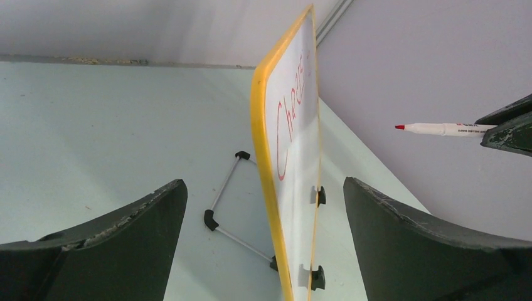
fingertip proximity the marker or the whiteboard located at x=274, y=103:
The whiteboard
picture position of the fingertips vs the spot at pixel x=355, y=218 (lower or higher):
Higher
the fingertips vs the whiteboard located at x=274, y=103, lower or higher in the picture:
Lower
